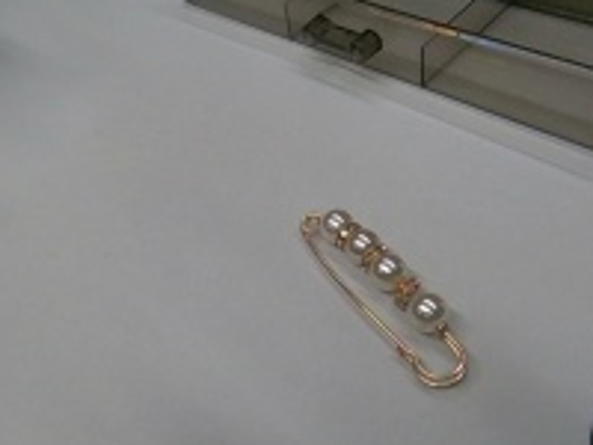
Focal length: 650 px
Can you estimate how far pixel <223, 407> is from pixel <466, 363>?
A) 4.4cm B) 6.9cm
B) 6.9cm
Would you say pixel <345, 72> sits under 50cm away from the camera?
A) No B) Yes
B) Yes
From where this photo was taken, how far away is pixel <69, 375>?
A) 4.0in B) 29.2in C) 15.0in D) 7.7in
D) 7.7in
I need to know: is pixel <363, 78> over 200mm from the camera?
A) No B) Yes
B) Yes
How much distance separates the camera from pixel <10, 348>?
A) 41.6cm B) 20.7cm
B) 20.7cm
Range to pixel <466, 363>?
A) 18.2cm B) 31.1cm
A) 18.2cm
